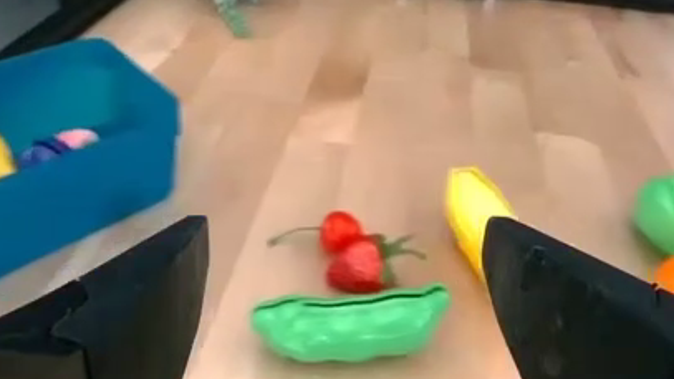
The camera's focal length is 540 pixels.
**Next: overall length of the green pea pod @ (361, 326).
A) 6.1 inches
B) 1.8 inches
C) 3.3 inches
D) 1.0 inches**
C

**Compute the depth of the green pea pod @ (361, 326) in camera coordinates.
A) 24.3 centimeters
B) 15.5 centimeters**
A

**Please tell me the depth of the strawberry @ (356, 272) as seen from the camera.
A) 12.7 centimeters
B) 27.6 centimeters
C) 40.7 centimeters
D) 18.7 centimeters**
B

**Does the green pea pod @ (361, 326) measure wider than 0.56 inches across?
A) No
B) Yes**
B

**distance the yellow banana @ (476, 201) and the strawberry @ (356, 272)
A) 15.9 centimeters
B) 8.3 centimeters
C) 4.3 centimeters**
B

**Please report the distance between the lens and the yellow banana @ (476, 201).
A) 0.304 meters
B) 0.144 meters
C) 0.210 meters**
A

